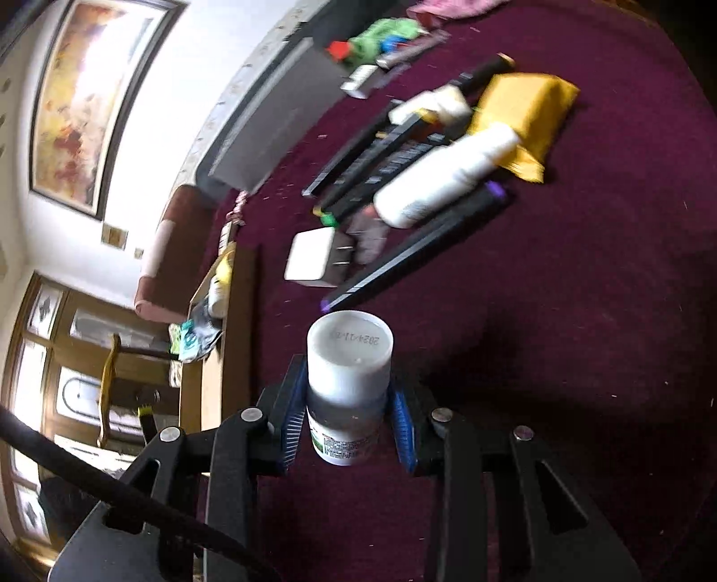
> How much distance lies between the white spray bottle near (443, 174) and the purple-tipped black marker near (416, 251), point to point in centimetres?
Close to 4.9 centimeters.
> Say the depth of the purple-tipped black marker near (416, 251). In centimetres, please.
It's roughly 15.8 centimeters from the lens.
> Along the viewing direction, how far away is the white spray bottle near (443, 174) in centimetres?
Looks like 13.7 centimeters.
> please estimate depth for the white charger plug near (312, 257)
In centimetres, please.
It's about 22.0 centimeters away.
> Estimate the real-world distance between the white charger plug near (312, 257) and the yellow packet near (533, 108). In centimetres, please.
19.2 centimeters or so.
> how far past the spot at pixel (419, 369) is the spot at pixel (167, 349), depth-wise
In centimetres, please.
The spot at pixel (167, 349) is farther by 272.1 centimeters.
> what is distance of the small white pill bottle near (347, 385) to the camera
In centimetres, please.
The camera is 8.6 centimeters from the small white pill bottle near (347, 385).
